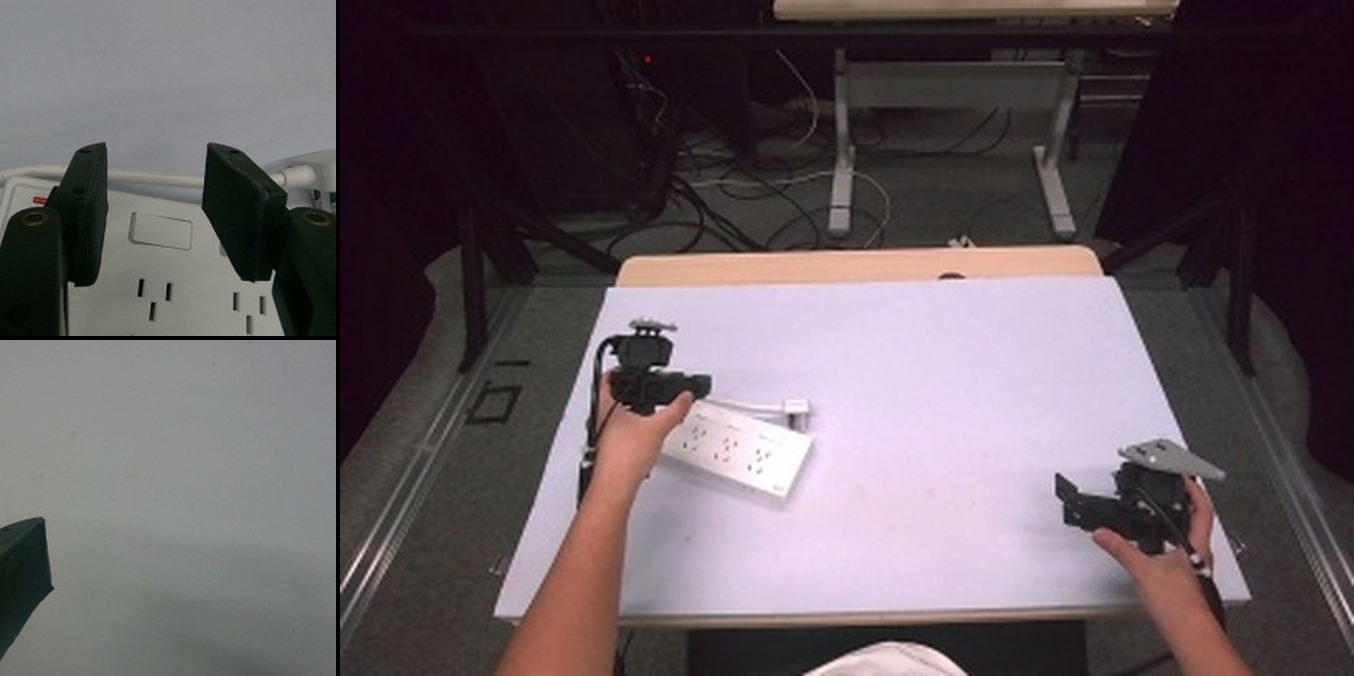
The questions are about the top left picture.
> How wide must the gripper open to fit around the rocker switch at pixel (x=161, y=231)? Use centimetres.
1.4 cm
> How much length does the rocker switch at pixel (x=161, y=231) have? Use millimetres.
30 mm
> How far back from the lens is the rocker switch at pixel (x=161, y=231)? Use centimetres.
14.9 cm
